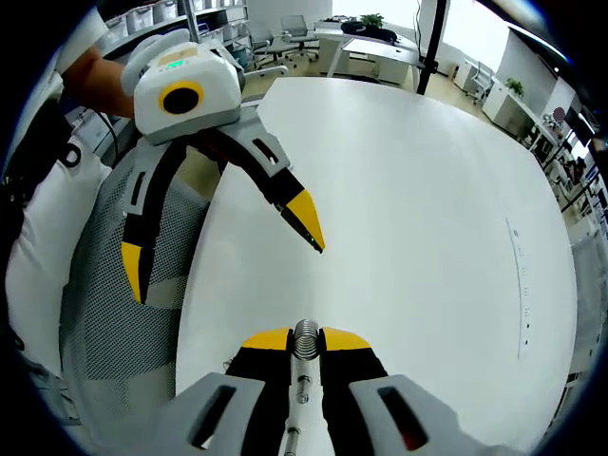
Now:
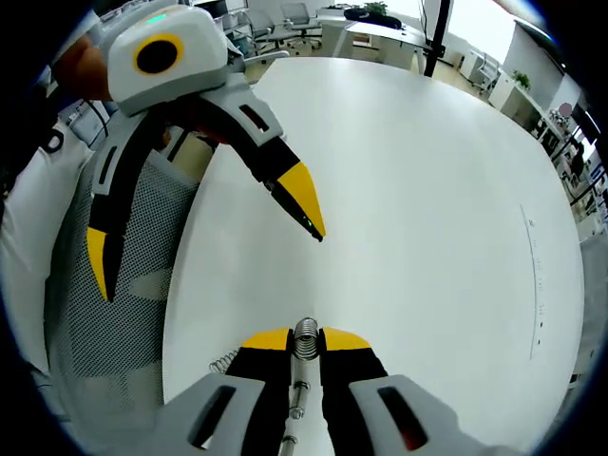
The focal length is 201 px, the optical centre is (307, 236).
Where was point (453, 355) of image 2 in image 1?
[442, 353]
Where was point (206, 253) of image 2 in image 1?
[219, 263]
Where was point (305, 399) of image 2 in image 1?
[307, 392]
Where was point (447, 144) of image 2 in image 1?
[437, 161]
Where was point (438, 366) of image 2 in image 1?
[427, 362]
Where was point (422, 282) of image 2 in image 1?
[409, 288]
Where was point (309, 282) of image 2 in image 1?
[310, 288]
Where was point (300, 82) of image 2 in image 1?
[301, 103]
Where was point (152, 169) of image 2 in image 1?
[170, 190]
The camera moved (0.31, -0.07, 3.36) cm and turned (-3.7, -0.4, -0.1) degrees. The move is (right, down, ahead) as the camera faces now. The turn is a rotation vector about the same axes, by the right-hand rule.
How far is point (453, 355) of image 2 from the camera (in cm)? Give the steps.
Match in image 1: (442, 353)
Lens distortion: too large to triangulate
Depth ≈ 15.5 cm
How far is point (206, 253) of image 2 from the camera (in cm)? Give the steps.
Match in image 1: (219, 263)
Lens distortion: too large to triangulate
Depth ≈ 21.3 cm
